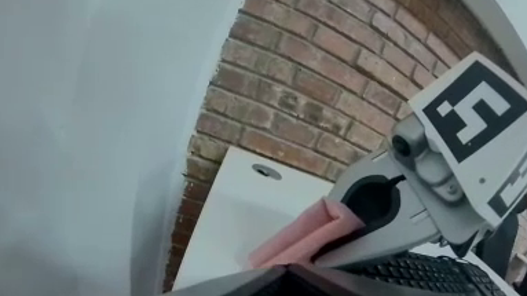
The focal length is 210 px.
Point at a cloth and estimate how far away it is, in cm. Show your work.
Position in the image: (297, 236)
Opposite edges: (291, 223), (314, 257)
Span in pixels = sqrt((314 - 291)**2 + (257 - 223)**2) = 41 px
Real span ~ 3.2 cm
Depth = focal length * real span / span in pixels = 210 * 3.2 / 41 = 16.4 cm
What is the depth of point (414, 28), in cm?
45.6
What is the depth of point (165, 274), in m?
0.60
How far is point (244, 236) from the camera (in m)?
0.22
